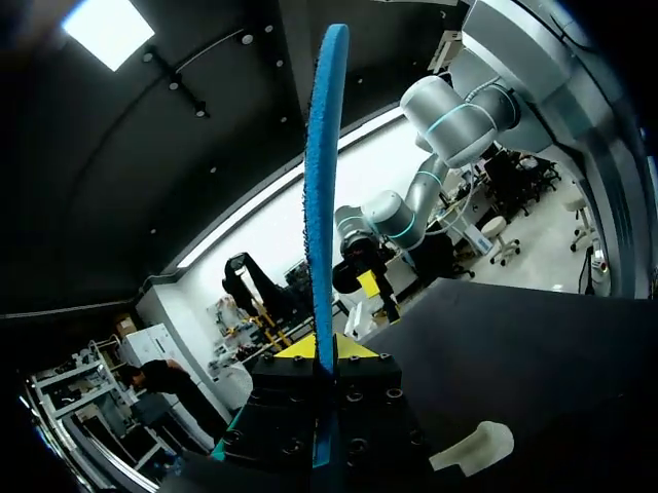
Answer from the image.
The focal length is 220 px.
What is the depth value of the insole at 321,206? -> Looks like 2.6 inches.
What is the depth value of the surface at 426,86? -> Looks like 10.8 inches.
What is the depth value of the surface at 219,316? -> Looks like 125.6 inches.
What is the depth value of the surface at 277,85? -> Looks like 83.4 inches.
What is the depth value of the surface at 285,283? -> Looks like 124.4 inches.
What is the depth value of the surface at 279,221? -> Looks like 128.9 inches.
